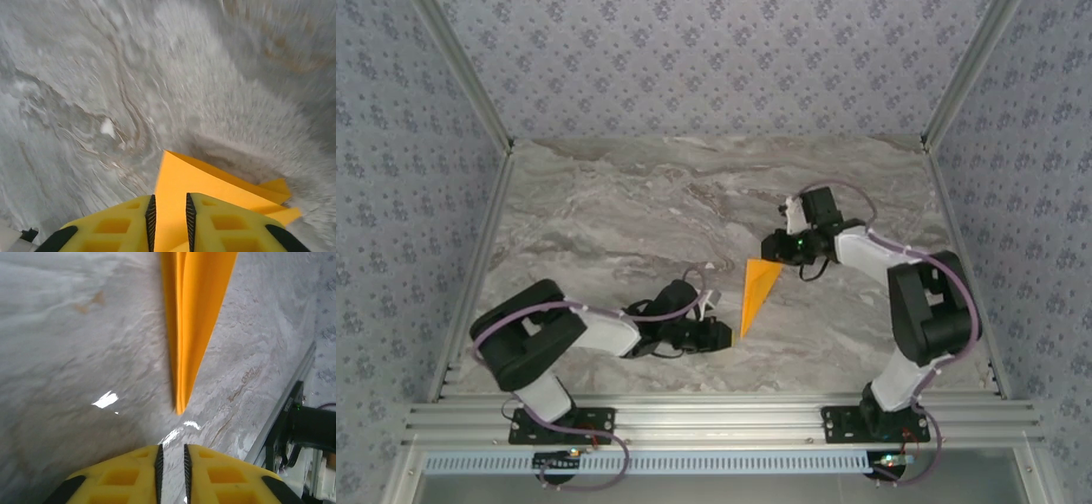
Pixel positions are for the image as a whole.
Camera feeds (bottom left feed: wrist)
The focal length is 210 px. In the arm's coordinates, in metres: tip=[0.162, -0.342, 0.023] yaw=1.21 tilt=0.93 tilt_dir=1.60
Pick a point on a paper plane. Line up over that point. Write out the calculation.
Paper plane: at (194, 304)
Where the gripper would land: (153, 447)
Gap right in the image ≈ 0.024 m
Gap up in the image ≈ 0.071 m
Image right, in the arm's axes = (cos(yaw), sin(yaw)) = (cos(1.21), sin(1.21)) = (0.353, 0.936)
Image up, in the arm's axes = (-sin(yaw), cos(yaw)) = (-0.936, 0.353)
Move = gap right × image right + gap up × image up = 0.024 × (0.353, 0.936) + 0.071 × (-0.936, 0.353) = (-0.058, 0.048) m
Goal = tip + move = (0.162, -0.342) + (-0.058, 0.048) = (0.104, -0.294) m
Distance to move = √((-0.058)² + 0.048²) = 0.075 m
Lined up before moving (within 0.02 m)? 0.075 ≥ 0.02, so no
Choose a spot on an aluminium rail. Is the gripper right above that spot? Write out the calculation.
Aluminium rail: at (272, 419)
Where the gripper would land: (153, 447)
Gap right in the image ≈ 0.226 m
Gap up in the image ≈ -0.046 m (measured parallel to the ground, though from here the point appears above the landing spot)
Image right, in the arm's axes = (cos(yaw), sin(yaw)) = (cos(1.21), sin(1.21)) = (0.353, 0.936)
Image up, in the arm's axes = (-sin(yaw), cos(yaw)) = (-0.936, 0.353)
Move = gap right × image right + gap up × image up = 0.226 × (0.353, 0.936) + (-0.046) × (-0.936, 0.353) = (0.123, 0.195) m
Goal = tip + move = (0.162, -0.342) + (0.123, 0.195) = (0.285, -0.147) m
Distance to move = √(0.123² + 0.195²) = 0.231 m
Lined up (within 0.02 m)? 0.231 ≥ 0.02, so no
